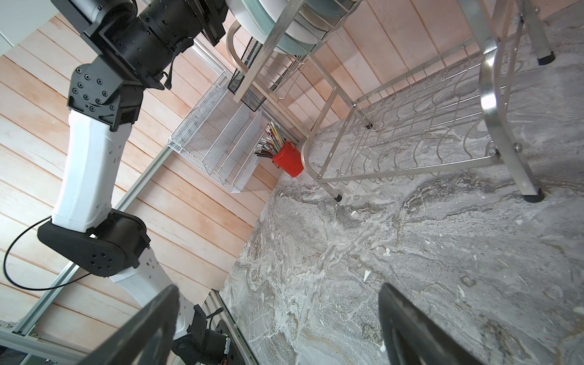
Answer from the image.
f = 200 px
[request] Find the distance between the point at column 179, row 217 and the camera. I need it in meters. Just the number.
[reply] 0.78
[request] Ranking the point at column 157, row 281 and the point at column 198, row 244 by distance from the camera, which comes out farther?
[reply] point at column 198, row 244
[request] does the point at column 356, row 325 exceed 0.1 meters in distance from the camera
[reply] yes
[request] From this vantage point, how far off is the point at column 245, row 125 (meters)? Just the number.
[reply] 0.82
[request] Which one's nearer, the point at column 477, row 27 or the point at column 203, row 59?
[reply] point at column 477, row 27
